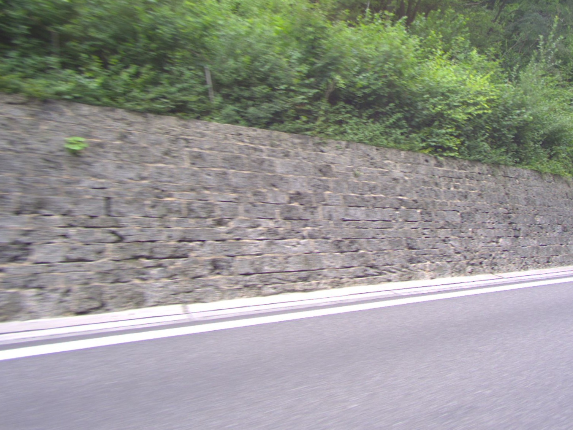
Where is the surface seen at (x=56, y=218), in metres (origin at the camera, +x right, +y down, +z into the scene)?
(-3.27, 0.04, 5.52)

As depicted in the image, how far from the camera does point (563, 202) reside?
12.4 m

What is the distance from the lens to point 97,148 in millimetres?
6009

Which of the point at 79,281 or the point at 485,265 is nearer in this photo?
the point at 79,281

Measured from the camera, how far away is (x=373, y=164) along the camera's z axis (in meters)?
8.63

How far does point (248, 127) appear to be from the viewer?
7.32m

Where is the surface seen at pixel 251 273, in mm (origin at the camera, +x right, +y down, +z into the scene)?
(-600, 985, 6630)

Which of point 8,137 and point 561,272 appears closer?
point 8,137

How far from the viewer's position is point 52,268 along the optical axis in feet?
17.5

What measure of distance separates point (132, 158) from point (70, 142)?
33.8 inches

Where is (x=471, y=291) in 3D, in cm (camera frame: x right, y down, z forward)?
(374, 148, 735)

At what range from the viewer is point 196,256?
20.5ft

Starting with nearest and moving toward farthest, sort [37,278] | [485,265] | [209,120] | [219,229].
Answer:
[37,278] < [219,229] < [209,120] < [485,265]

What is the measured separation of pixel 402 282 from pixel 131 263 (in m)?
5.39

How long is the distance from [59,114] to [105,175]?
3.65ft

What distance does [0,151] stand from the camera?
5.41 metres

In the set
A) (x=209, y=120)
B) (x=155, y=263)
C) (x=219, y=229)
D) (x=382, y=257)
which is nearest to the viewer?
(x=155, y=263)

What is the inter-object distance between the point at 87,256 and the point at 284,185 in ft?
11.7

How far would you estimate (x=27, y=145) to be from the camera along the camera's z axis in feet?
18.2

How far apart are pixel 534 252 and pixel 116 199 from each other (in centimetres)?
1117

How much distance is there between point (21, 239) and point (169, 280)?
6.54 ft

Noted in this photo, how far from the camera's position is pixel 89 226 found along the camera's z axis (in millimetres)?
5708

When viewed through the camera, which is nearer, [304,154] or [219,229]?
[219,229]
